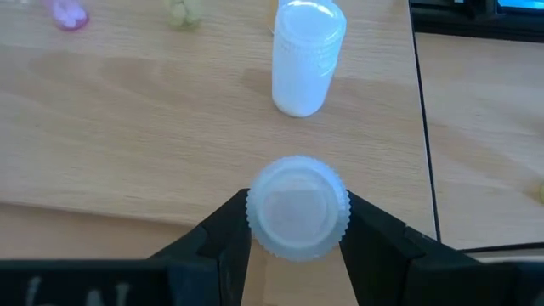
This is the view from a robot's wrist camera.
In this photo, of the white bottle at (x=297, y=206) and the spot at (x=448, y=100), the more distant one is the spot at (x=448, y=100).
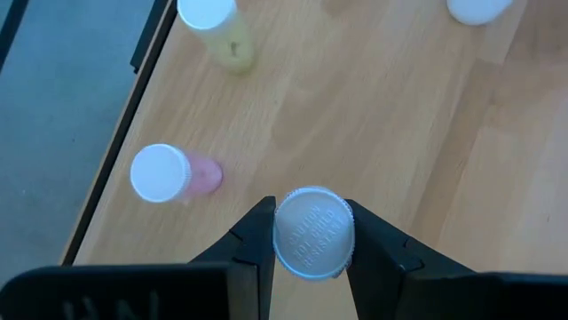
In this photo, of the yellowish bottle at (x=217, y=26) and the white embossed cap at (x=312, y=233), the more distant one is the yellowish bottle.
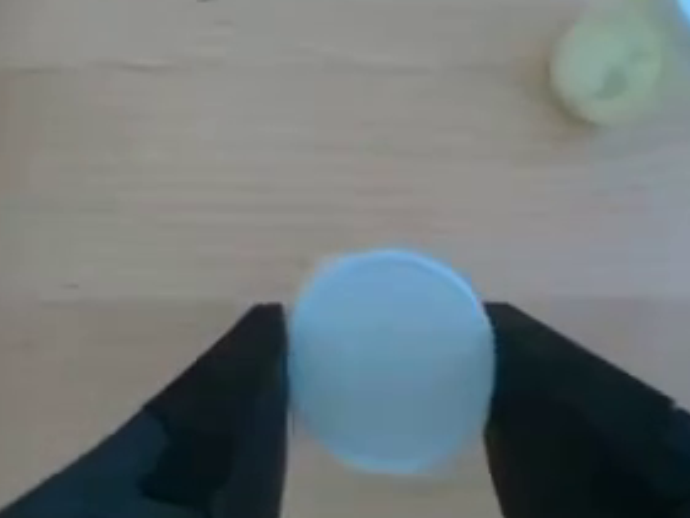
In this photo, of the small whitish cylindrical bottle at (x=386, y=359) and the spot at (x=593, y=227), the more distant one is the spot at (x=593, y=227).
